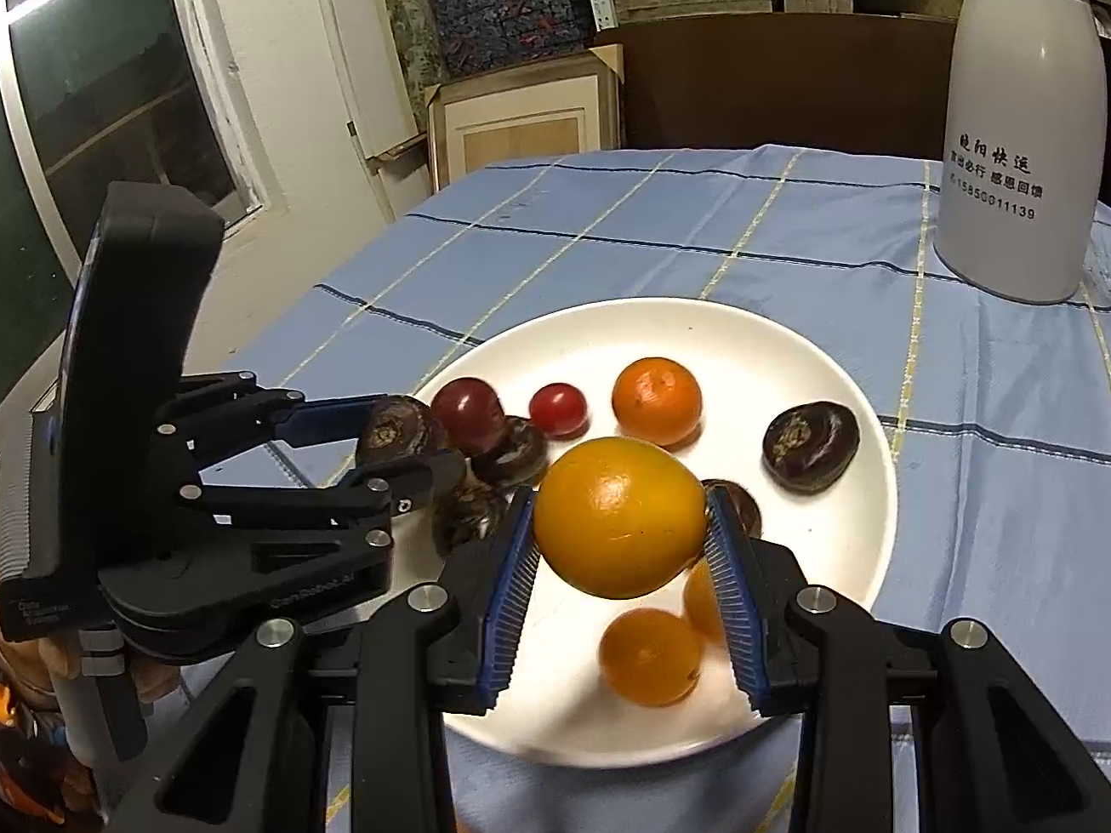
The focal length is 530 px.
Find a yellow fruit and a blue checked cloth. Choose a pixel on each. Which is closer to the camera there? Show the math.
Yellow fruit: at (618, 508), depth: about 10.1 cm
Blue checked cloth: at (1020, 531), depth: about 19.1 cm
Comparison: 10.1 < 19.1
Answer: yellow fruit
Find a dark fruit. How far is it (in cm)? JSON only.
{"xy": [812, 442], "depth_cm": 22.2}
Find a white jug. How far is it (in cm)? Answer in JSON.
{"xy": [1029, 85], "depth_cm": 22.6}
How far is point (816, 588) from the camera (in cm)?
7.6
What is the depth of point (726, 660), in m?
0.177
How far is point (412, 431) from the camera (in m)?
0.191
